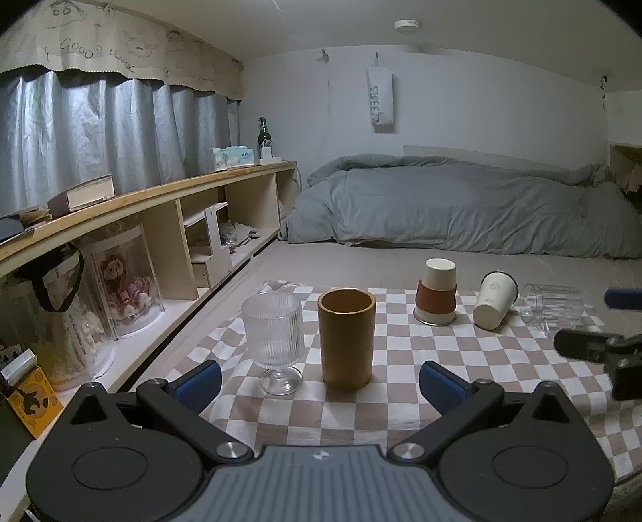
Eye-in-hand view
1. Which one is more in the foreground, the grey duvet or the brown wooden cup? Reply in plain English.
Comparing the grey duvet with the brown wooden cup, the nearer to the camera is the brown wooden cup.
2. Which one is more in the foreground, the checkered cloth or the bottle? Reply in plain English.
Comparing the checkered cloth with the bottle, the nearer to the camera is the checkered cloth.
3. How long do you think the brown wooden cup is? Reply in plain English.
End to end, the brown wooden cup spans about 13.4 cm.
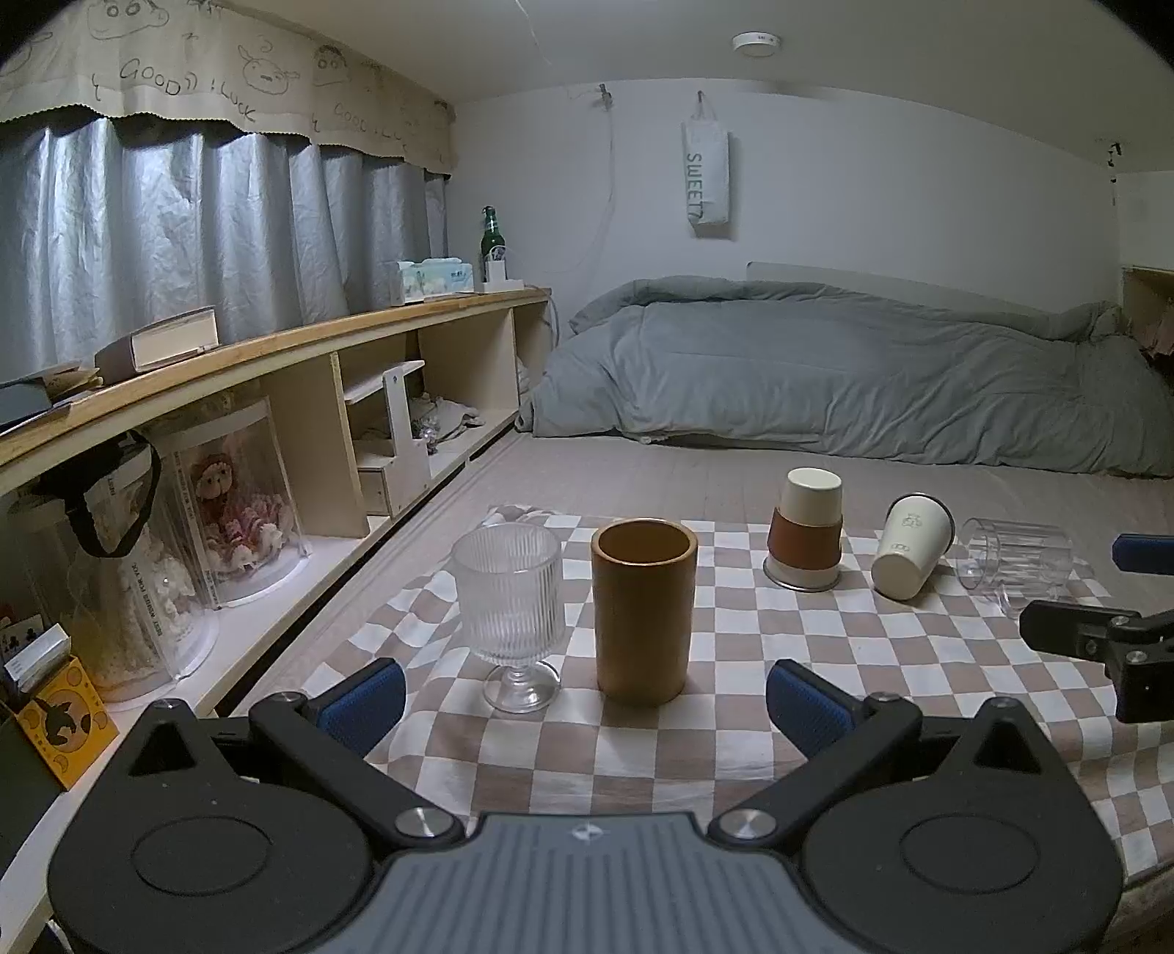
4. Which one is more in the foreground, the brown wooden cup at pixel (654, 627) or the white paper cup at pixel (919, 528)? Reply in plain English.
Comparing the brown wooden cup at pixel (654, 627) with the white paper cup at pixel (919, 528), the nearer to the camera is the brown wooden cup.
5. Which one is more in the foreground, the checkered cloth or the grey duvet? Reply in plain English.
Comparing the checkered cloth with the grey duvet, the nearer to the camera is the checkered cloth.
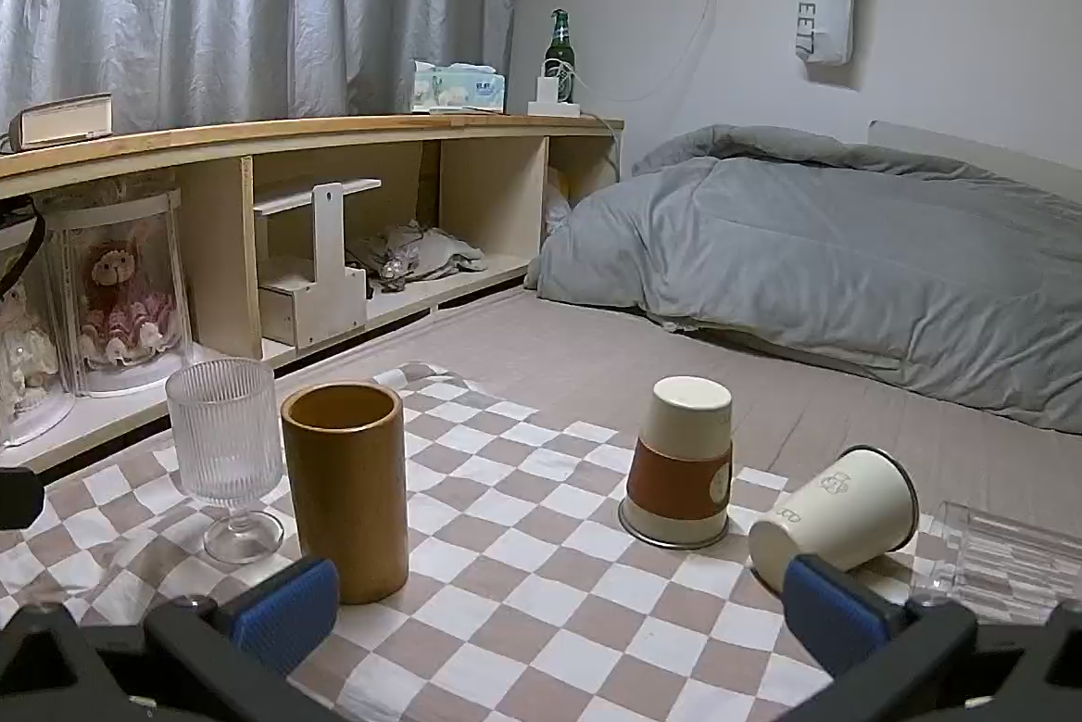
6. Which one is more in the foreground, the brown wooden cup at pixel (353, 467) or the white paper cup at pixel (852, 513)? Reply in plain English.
Comparing the brown wooden cup at pixel (353, 467) with the white paper cup at pixel (852, 513), the nearer to the camera is the brown wooden cup.
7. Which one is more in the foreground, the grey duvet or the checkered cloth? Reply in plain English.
Comparing the grey duvet with the checkered cloth, the nearer to the camera is the checkered cloth.
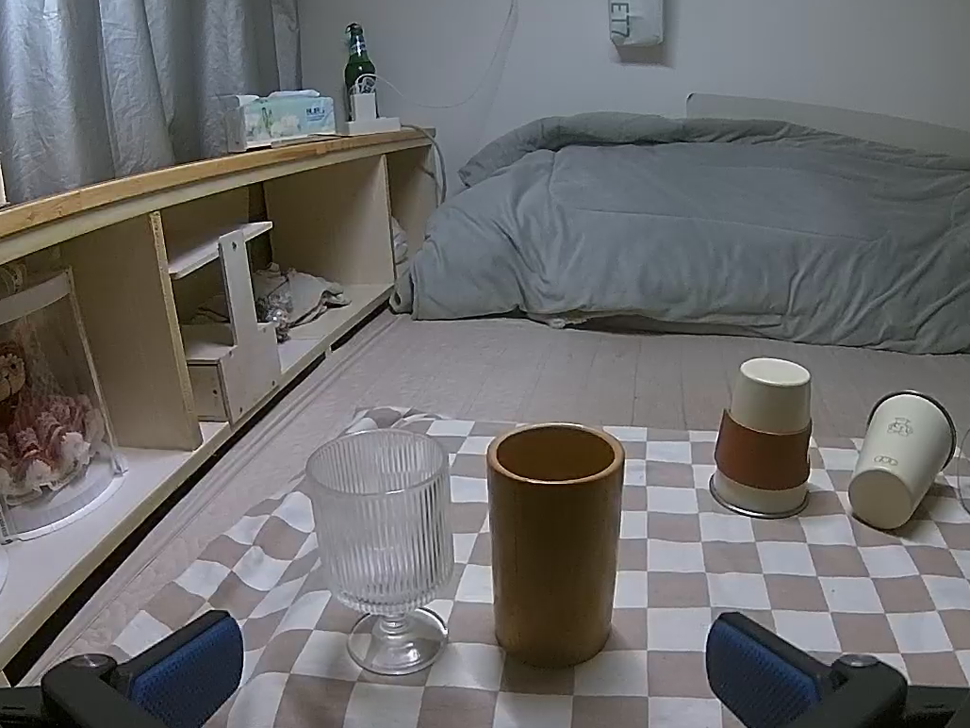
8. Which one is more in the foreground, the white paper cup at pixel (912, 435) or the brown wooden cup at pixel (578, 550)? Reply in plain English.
Comparing the white paper cup at pixel (912, 435) with the brown wooden cup at pixel (578, 550), the nearer to the camera is the brown wooden cup.
